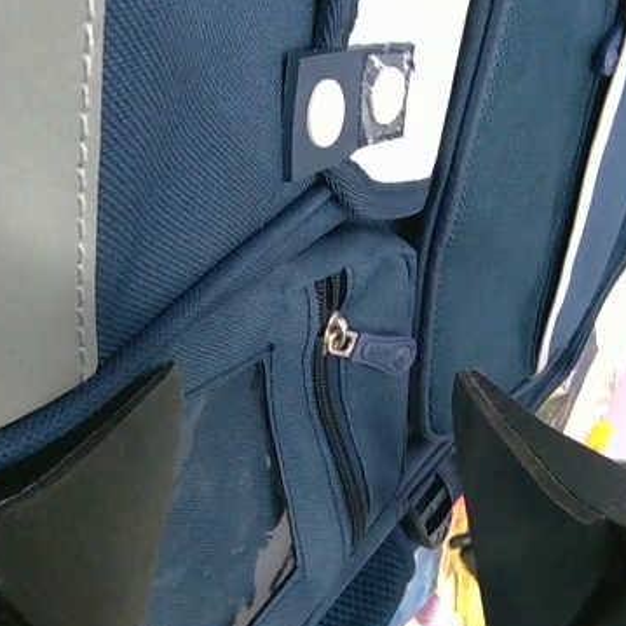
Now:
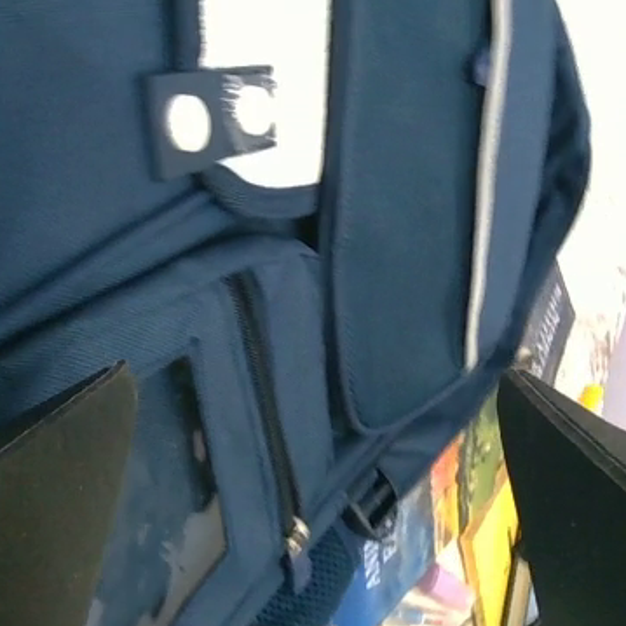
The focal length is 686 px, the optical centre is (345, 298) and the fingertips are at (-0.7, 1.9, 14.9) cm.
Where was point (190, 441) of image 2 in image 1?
[269, 453]
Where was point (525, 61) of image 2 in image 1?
out of view
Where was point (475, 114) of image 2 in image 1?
[593, 106]
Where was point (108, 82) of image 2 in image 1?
[257, 66]
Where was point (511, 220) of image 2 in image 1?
[604, 220]
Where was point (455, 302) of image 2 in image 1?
[537, 305]
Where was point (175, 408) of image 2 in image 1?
[260, 421]
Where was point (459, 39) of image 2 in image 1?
[593, 20]
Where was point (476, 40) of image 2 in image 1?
[609, 24]
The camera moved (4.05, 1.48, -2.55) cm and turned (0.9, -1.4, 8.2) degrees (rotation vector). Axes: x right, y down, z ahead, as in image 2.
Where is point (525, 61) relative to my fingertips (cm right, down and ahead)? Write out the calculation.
Same point in image 1: out of view, so can't triangulate
Estimated depth: about 31.6 cm
Right of the camera = (x - centre x) * depth / focal length = (525 - 345) * 31.6 / 686 = 8.3 cm
Down from the camera = (y - centre y) * depth / focal length = (61 - 298) * 31.6 / 686 = -10.9 cm
Offset = (right, down, depth) - fingertips = (8.3, -10.9, 31.6) - (-0.7, 1.9, 14.9) = (9.0, -12.8, 16.7) cm
Between the fingers? no
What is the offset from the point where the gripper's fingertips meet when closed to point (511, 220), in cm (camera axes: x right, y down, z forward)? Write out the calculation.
Same point in image 1: (604, 220)
Lens distortion: small
With the camera's turn undone = (604, 220) rotated by (-0.9, 1.4, -8.2) degrees = (610, 193)
Parallax in x = 610 - 511 = 99 px
Pixels from centre = 610 - 345 = 265 px
Depth = (focal length * move right - pixels from centre * move ahead) / parallax = (686 * 4.05 - 265 * (-2.55)) / 99 = (2778.3 - (-675.75)) / 99 = 3454.05 / 99 = 34.9 cm
Right of the camera = (x - centre x) * depth / focal length = (511 - 345) * 34.9 / 686 = 8.4 cm
Down from the camera = (y - centre y) * depth / focal length = (220 - 298) * 34.9 / 686 = -4.0 cm
Offset = (right, down, depth) - fingertips = (8.4, -4.0, 34.9) - (-0.7, 1.9, 14.9) = (9.1, -5.9, 20.0) cm
Between the fingers? no
